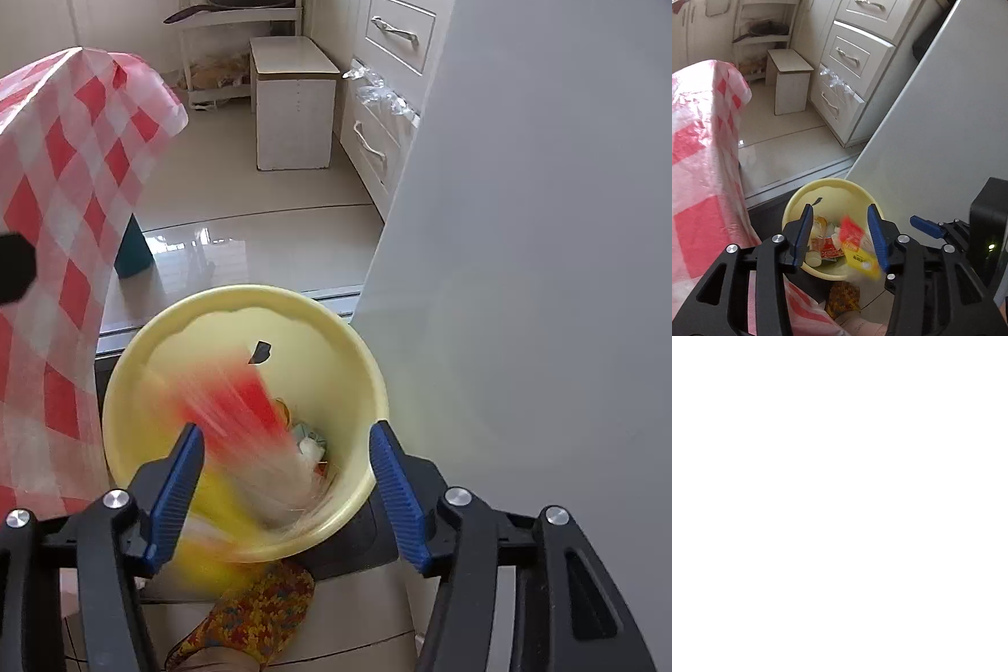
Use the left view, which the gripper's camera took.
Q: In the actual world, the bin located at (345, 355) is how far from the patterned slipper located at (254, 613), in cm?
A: Best guess: 31.1 cm.
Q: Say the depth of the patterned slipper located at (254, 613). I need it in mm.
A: It's roughly 300 mm from the lens.
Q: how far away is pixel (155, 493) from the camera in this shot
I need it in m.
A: Pixel (155, 493) sits about 0.072 m away.
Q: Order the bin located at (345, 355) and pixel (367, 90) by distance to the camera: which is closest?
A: the bin located at (345, 355)
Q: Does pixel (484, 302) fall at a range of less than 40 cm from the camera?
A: yes
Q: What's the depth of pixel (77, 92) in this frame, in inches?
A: I'd say 9.3 in.
